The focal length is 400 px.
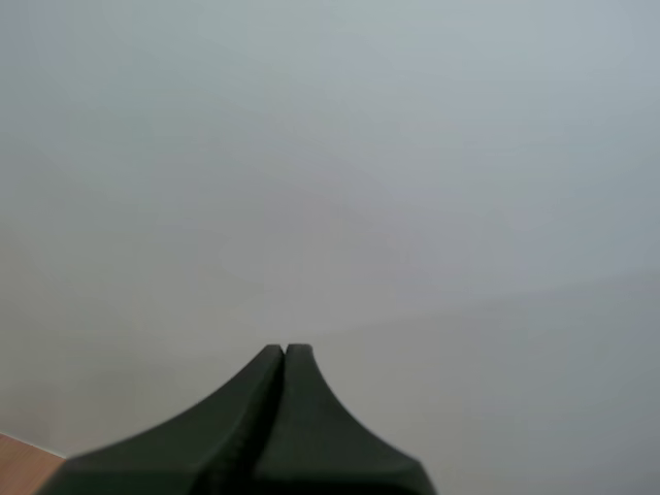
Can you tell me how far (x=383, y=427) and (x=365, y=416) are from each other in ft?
0.069

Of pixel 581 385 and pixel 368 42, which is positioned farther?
pixel 581 385

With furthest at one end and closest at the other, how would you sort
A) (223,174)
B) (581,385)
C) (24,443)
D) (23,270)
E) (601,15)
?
(24,443) > (23,270) > (581,385) > (223,174) > (601,15)

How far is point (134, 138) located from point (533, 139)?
11.16 inches

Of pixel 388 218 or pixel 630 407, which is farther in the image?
pixel 630 407

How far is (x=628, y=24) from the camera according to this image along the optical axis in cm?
23.1

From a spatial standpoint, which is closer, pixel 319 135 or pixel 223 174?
pixel 319 135

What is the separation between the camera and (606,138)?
25.7cm

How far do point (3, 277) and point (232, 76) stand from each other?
0.306 metres

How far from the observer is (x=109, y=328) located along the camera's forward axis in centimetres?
38.5

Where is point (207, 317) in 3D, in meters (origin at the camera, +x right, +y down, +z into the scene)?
(-0.113, 0.059, 0.360)

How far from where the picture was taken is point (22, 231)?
35.2cm

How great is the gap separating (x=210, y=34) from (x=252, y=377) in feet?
0.817

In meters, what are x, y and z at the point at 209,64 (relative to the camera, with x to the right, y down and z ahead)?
(-0.083, -0.127, 0.268)

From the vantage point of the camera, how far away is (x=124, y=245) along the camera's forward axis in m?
0.342

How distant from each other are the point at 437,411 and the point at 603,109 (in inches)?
10.77

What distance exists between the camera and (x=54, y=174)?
32.2cm

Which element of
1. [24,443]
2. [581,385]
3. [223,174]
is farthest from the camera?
[24,443]

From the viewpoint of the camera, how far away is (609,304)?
0.302m

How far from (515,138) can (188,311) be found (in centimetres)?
30.0

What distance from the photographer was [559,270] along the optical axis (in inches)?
11.71

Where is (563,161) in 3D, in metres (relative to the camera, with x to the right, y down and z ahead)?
(0.155, -0.061, 0.266)

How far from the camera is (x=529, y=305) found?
312mm
